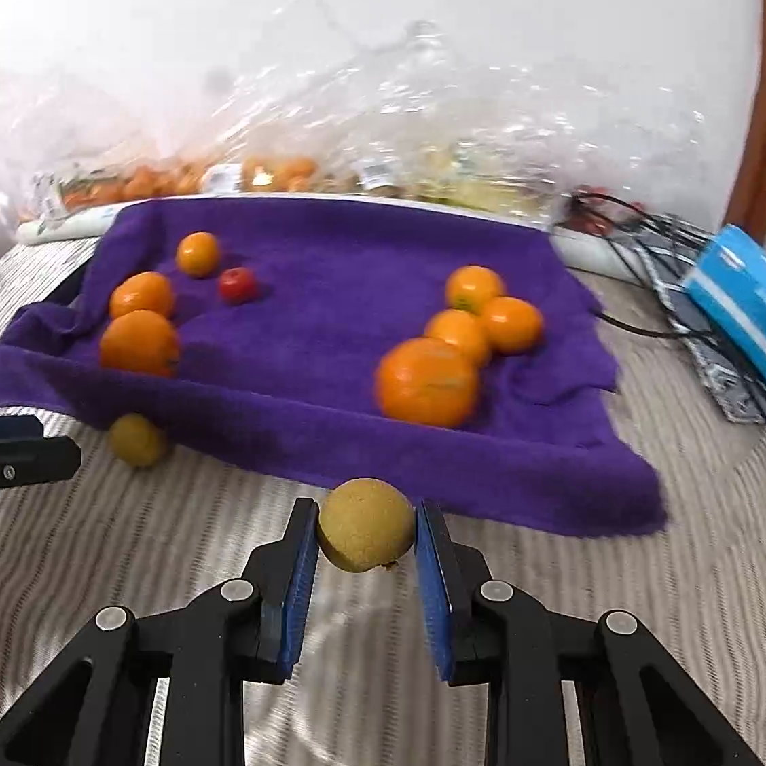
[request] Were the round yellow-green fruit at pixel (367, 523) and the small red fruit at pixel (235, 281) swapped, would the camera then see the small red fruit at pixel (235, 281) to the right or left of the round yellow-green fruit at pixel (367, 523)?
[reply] Right.
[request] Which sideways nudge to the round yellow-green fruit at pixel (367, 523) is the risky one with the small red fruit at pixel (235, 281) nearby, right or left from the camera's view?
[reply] Left.
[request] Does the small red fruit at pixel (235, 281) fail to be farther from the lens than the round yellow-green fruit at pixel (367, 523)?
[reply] No.
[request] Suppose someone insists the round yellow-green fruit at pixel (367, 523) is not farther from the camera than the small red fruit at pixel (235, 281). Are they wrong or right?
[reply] Right.
